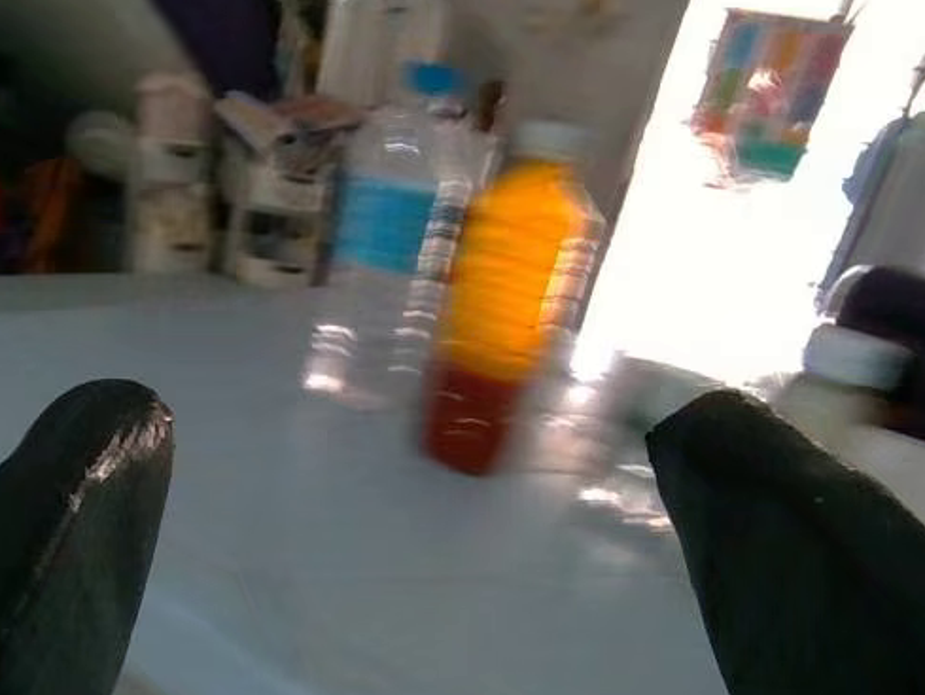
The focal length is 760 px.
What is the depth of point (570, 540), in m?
0.382
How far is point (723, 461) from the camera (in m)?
0.089
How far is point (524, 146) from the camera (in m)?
0.387
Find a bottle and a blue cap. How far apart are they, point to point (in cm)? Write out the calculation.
Bottle: at (523, 254), depth ≈ 39.2 cm
Blue cap: at (426, 78), depth ≈ 45.9 cm
Difference across the image ≈ 12.6 cm
Depth difference = 45.9 − 39.2 = 6.7 cm
Straight-line distance = √(difference across the image² + depth difference²) = √(12.6² + 6.7²) = 14.3 cm
